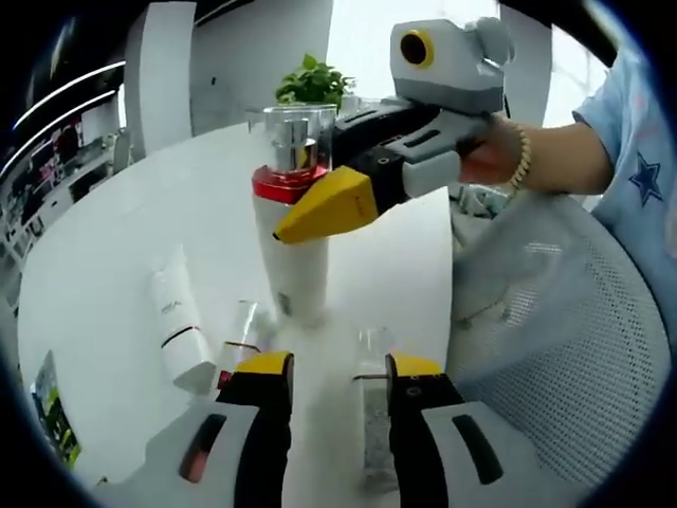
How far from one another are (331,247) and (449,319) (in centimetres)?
15.4

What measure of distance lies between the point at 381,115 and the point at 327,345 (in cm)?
17.9

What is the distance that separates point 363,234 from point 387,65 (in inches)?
94.26

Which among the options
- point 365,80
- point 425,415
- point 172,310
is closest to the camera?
point 425,415

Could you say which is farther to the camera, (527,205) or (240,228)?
(240,228)

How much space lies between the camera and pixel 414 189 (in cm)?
10.3

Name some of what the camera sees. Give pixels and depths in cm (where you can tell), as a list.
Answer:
- white tube (175, 322): 13.5 cm
- white pump bottle (297, 249)
- white table (106, 265)
- mesh chair (561, 349)
- potted plant (314, 83): 76.9 cm

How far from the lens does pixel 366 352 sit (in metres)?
0.169

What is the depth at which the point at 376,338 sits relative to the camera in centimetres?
18.0

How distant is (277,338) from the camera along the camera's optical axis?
172 millimetres

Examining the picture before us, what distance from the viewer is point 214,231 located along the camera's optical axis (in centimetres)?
27.3

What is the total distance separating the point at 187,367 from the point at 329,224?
13.4 centimetres

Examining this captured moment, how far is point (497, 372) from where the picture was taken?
141 millimetres

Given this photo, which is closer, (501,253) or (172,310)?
(172,310)

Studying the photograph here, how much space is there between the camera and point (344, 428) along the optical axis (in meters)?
0.121

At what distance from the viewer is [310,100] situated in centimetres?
83.5

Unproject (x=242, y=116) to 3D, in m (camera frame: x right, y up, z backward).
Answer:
(-1.390, 1.908, -2.478)

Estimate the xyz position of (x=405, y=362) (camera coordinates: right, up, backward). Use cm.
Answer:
(2.9, -5.1, -9.4)
